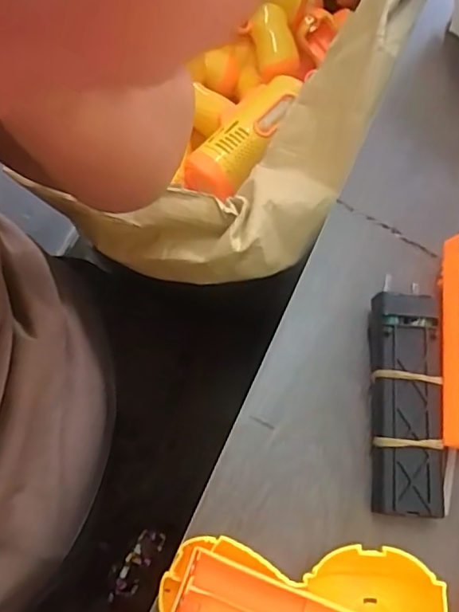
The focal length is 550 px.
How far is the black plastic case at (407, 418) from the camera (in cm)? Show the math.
Opposite edges: (404, 293), (407, 516)
Real size ≈ 11.3 cm
Apparent size = sqrt((407 - 404)^2 + (516 - 293)^2) = 223 px
Depth = focal length * real size / apparent size = 550 * 11.3 / 223 = 27.9 cm
